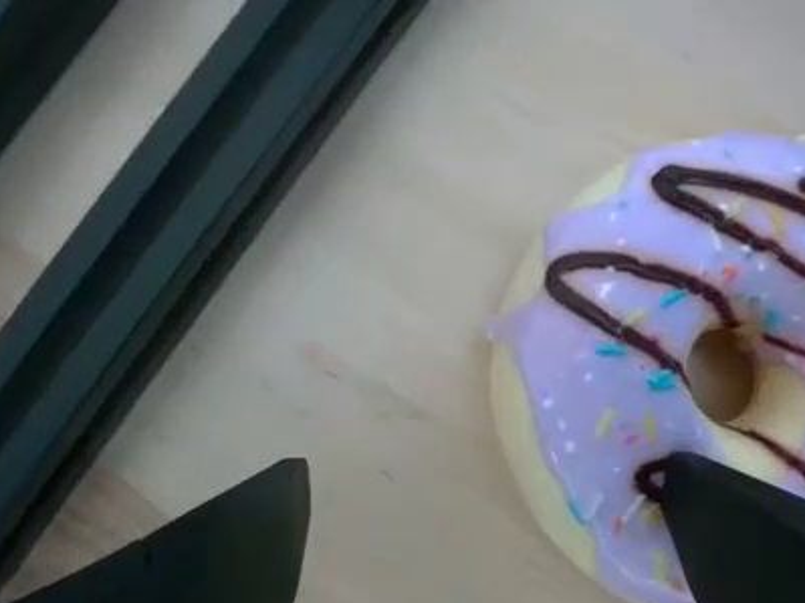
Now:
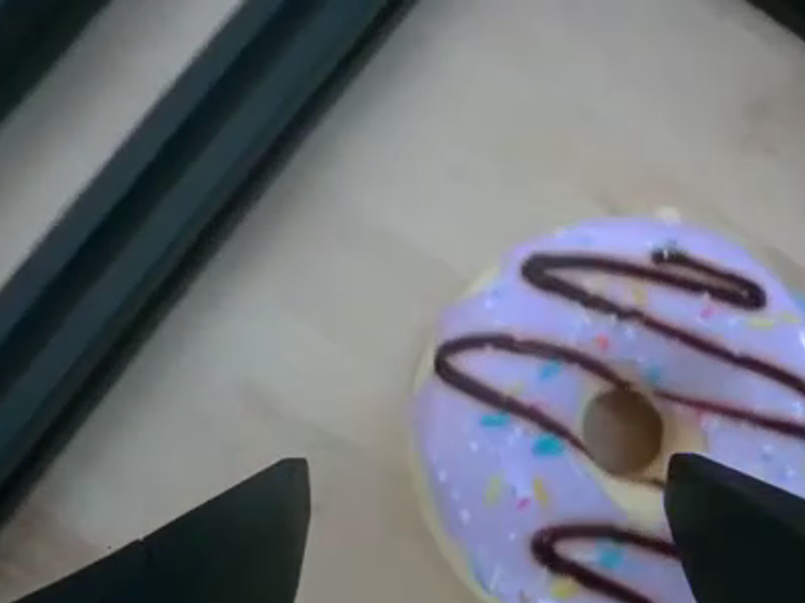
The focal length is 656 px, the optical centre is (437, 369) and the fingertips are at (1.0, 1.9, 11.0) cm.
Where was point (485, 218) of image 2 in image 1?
[559, 157]
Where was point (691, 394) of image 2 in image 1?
out of view
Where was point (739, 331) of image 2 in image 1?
out of view
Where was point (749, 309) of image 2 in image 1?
out of view
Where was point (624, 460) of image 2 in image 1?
[719, 408]
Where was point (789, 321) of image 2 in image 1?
out of view
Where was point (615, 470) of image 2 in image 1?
[714, 416]
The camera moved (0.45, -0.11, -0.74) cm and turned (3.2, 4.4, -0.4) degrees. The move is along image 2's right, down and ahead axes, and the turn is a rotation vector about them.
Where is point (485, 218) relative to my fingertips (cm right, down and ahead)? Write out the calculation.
In image 1: (559, 157)
Lens distortion: small
Without the rotation = (559, 157) rotated by (-3.2, -4.4, 0.4) degrees = (507, 200)
Shift in x = 507 - 485 = 22 px
Pixels from centre = 507 - 437 = 70 px
Depth = (focal length · move right - pixels from centre · move ahead) / shift = (656 · 0.45 - 70 · (-0.74)) / 22 = (295.2 - (-51.8)) / 22 = 347 / 22 = 15.8 cm
Right of the camera = (x - centre x) · depth / focal length = (485 - 437) · 15.8 / 656 = 1.2 cm
Down from the camera = (y - centre y) · depth / focal length = (218 - 369) · 15.8 / 656 = -3.6 cm
Offset = (right, down, depth) - fingertips = (1.2, -3.6, 15.8) - (1.0, 1.9, 11.0) = (0.2, -5.5, 4.8) cm
Would closing now pinch that exact spot? no
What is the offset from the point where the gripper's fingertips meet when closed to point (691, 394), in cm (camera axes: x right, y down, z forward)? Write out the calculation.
In image 1: out of view, so can't triangulate
Estimated depth ≈ 11.5 cm
Right of the camera = (x - centre x) · depth / focal length = (691 - 437) · 11.5 / 656 = 4.5 cm
Down from the camera = (y - centre y) · depth / focal length = (394 - 369) · 11.5 / 656 = 0.4 cm
Offset = (right, down, depth) - fingertips = (4.5, 0.4, 11.5) - (1.0, 1.9, 11.0) = (3.5, -1.5, 0.5) cm
Would closing now pinch that exact spot? maybe
